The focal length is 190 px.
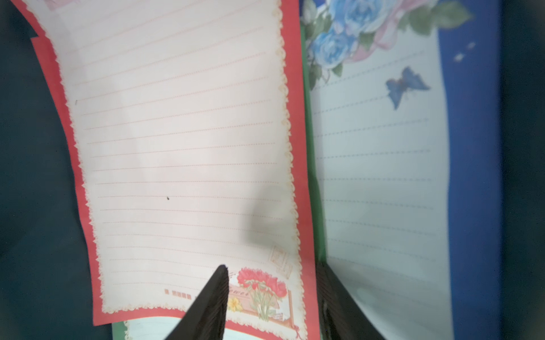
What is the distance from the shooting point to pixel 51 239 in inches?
5.01

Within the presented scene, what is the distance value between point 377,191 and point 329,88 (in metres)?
0.041

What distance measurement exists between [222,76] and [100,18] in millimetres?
80

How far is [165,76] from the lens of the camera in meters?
0.102

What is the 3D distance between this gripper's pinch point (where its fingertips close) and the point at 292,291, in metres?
0.019

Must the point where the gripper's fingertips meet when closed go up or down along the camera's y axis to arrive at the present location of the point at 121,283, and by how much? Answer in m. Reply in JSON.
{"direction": "down", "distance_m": 0.034}

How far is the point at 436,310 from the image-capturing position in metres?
0.071

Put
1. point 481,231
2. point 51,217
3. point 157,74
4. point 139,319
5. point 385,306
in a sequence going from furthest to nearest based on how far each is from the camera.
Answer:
point 139,319
point 51,217
point 157,74
point 385,306
point 481,231

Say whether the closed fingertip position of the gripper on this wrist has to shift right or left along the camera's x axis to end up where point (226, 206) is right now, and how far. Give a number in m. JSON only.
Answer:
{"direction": "left", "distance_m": 0.025}

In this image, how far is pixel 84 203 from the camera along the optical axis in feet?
0.462

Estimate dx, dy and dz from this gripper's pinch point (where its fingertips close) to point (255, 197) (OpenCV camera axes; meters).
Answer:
(-0.008, -0.036, 0.004)

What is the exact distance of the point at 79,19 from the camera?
0.109 meters

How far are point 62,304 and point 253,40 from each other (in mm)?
200

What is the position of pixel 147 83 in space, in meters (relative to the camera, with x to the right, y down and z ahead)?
(-0.068, -0.043, 0.106)

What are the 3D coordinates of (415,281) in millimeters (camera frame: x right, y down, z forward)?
(55, 41, 72)

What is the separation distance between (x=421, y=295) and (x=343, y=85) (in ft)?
0.261

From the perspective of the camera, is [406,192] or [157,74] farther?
[157,74]

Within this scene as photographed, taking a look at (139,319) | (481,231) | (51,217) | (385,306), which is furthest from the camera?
(139,319)

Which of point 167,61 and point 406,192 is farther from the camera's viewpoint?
point 167,61

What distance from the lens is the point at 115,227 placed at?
14.0 cm

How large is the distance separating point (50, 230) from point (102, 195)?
0.113 feet

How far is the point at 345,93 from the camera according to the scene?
0.072 metres

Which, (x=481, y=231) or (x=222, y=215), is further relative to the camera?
(x=222, y=215)

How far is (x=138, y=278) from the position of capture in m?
0.144

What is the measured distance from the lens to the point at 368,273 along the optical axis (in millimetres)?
82

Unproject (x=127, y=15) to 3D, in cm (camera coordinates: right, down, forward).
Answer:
(-7.4, -7.3, 9.9)

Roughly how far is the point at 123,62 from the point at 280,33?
0.092 metres
